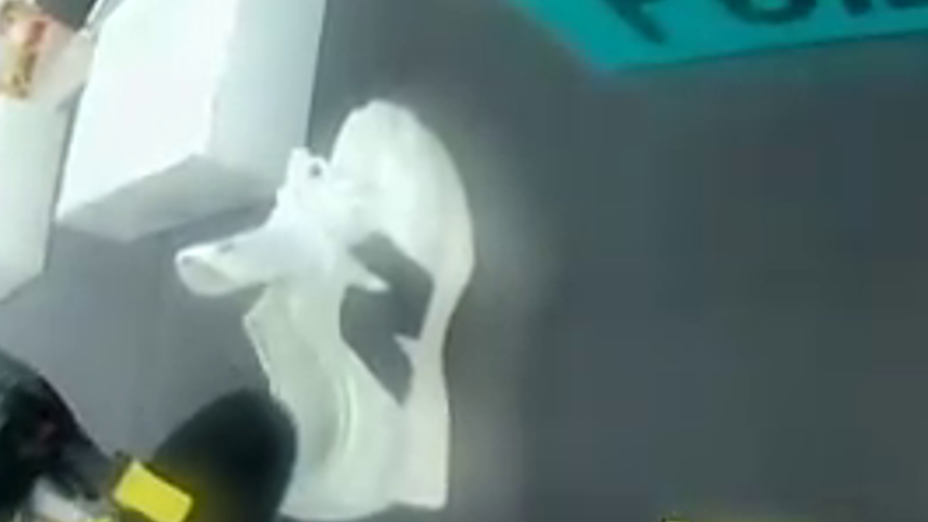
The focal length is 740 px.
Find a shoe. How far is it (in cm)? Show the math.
Location: (365, 225)
Edge pixels: (291, 162), (443, 505)
Span in pixels = √((443 − 291)² + (505 − 162)²) = 375 px
Actual span ≈ 24.9 cm
Distance = focal length × actual span / span in pixels = 740 × 24.9 / 375 = 49.1 cm
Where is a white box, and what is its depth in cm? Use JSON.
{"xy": [201, 68], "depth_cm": 62.4}
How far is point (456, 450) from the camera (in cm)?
46.5
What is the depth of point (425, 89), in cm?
56.0
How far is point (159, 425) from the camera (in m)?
0.75
